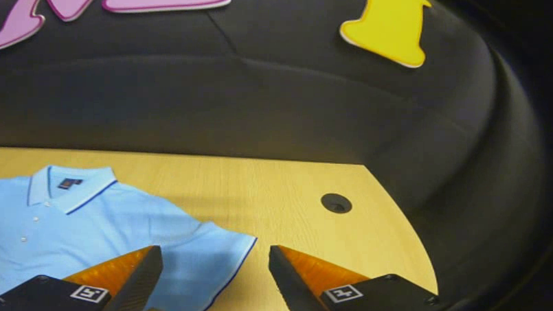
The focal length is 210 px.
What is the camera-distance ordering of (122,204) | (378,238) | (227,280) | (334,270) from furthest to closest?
(378,238) > (122,204) > (227,280) > (334,270)

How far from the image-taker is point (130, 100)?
10.26 inches

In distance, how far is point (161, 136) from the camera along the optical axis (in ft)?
1.105

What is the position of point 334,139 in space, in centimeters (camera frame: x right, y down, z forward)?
(12.4, -4.1, 42.3)

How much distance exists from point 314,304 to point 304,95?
32.2 cm

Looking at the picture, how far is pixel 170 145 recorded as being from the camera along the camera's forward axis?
35.7cm

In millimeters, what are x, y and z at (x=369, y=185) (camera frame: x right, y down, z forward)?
(218, 68, 429)

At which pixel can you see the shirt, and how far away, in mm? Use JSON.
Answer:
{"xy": [49, 227], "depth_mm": 130}

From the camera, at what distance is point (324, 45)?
260 mm

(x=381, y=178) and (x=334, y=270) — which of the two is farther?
(x=381, y=178)

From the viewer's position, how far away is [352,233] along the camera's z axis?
0.288 m

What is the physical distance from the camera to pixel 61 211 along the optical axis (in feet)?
0.537

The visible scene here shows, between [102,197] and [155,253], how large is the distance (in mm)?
201

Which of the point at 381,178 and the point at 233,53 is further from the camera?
the point at 381,178

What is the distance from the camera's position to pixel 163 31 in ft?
0.626

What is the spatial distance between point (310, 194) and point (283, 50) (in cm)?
26.6

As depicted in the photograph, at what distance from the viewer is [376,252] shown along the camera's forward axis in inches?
10.15
